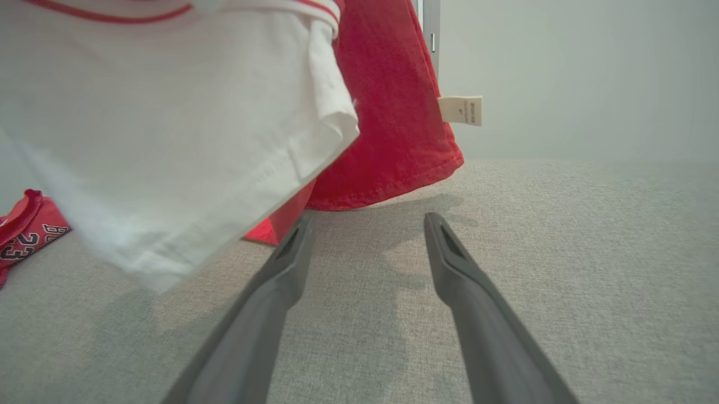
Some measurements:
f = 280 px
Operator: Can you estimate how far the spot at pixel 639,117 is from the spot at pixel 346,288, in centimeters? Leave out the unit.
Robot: 71.8
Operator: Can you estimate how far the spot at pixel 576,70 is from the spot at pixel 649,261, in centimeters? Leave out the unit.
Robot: 50.0
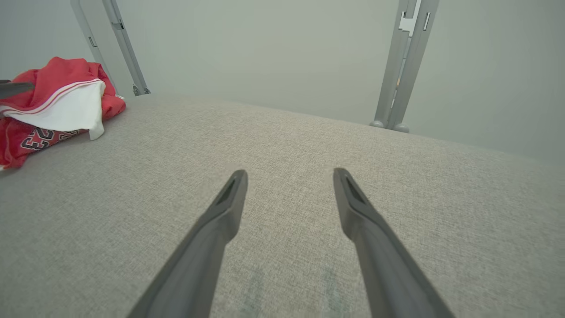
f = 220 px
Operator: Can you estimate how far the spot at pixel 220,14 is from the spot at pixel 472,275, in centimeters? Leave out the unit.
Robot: 78.0
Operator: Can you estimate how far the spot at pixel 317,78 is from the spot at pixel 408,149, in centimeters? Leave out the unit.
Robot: 41.8
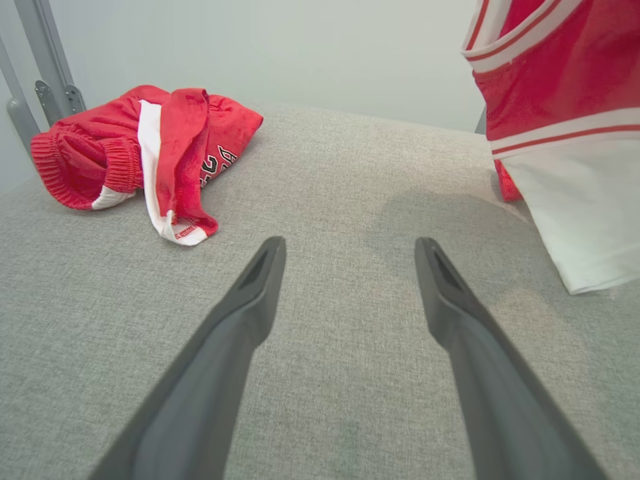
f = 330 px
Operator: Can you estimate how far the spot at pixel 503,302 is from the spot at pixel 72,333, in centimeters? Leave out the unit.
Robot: 26.1
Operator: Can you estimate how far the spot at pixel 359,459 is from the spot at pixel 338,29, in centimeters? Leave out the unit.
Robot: 72.0
